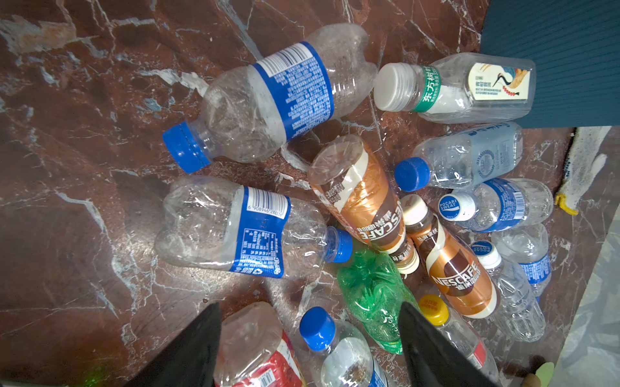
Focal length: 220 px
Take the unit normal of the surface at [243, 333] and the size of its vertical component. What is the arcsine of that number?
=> 11°
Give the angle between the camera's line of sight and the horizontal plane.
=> 66°
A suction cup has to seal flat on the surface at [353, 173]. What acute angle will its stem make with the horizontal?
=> 65°
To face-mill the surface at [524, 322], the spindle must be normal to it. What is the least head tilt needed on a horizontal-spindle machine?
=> 56°
